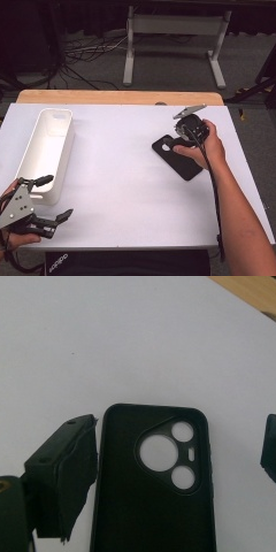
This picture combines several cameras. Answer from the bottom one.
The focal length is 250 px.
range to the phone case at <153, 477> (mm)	177
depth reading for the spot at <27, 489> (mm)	69
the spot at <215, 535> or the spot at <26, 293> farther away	spot at <26, 293>
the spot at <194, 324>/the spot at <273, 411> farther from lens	spot at <194, 324>
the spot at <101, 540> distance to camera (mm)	160
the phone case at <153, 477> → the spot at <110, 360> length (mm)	106
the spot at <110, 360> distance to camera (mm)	218
